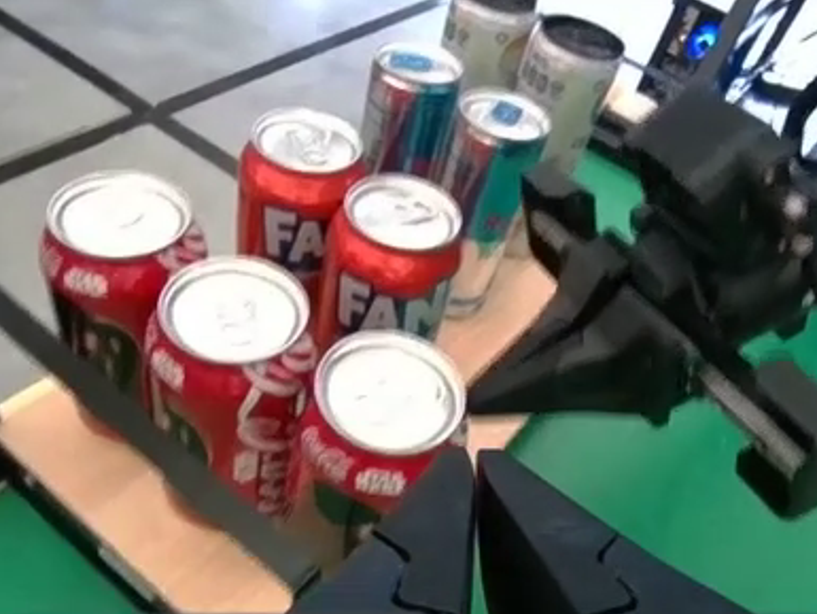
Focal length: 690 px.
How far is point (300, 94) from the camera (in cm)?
213.2
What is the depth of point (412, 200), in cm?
32.0
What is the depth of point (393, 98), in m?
0.391
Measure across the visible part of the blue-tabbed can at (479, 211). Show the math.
True span ≈ 13.8 cm
Opposite edges: (452, 316), (511, 92)
Span in pixels = √((511 - 452)² + (316 - 92)²) = 232 px
